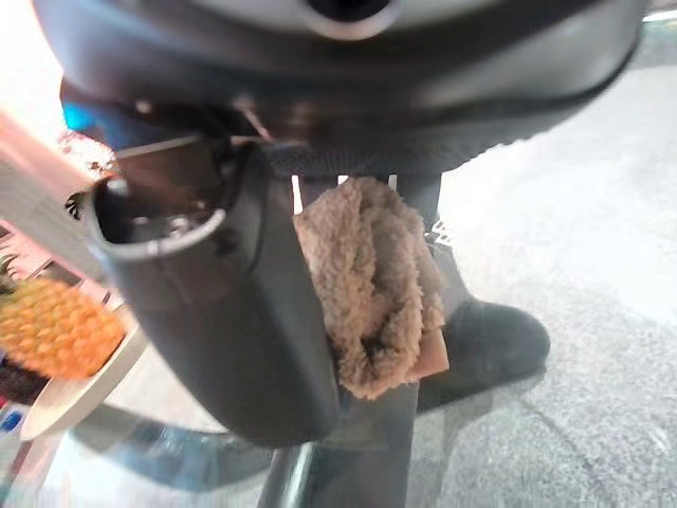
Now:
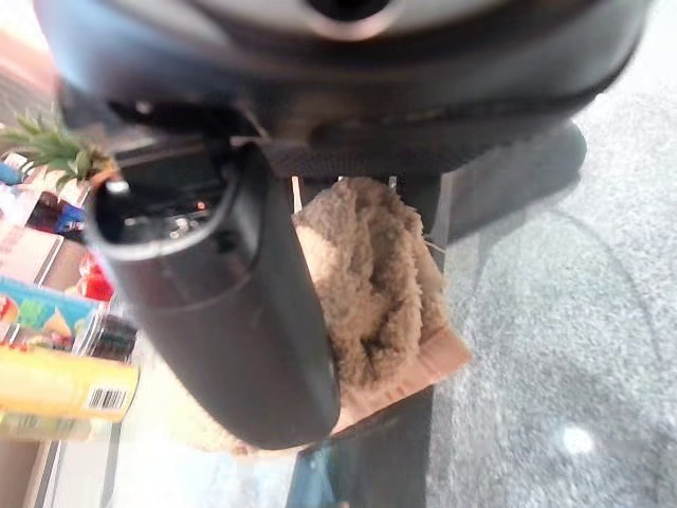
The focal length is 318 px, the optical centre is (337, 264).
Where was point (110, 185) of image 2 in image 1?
on the gripper
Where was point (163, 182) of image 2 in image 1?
on the gripper
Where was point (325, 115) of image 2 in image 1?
on the gripper
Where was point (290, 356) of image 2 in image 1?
moved
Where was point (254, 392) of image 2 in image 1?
moved
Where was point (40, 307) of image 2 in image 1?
out of view
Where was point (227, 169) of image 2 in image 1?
on the gripper
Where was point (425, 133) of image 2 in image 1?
on the gripper
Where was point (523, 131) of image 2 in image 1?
on the gripper
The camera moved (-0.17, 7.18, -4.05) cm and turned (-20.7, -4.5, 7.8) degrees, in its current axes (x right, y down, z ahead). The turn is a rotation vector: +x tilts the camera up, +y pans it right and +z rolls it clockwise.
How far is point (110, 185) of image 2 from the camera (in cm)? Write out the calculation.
Match in image 1: it moves with the camera, so can't triangulate
Estimated depth: about 6.5 cm
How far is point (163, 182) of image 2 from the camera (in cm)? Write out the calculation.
Match in image 1: it moves with the camera, so can't triangulate
Estimated depth: about 6.4 cm
